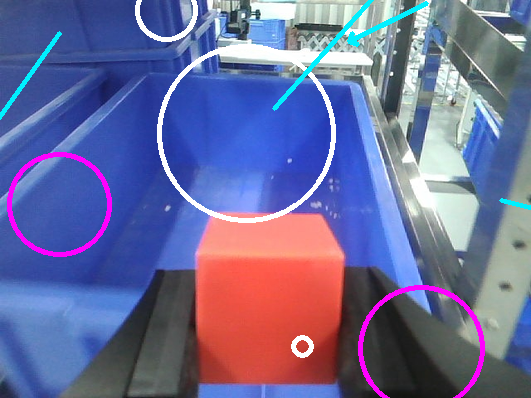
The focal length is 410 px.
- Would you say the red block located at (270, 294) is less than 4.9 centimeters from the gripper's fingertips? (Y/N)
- Y.
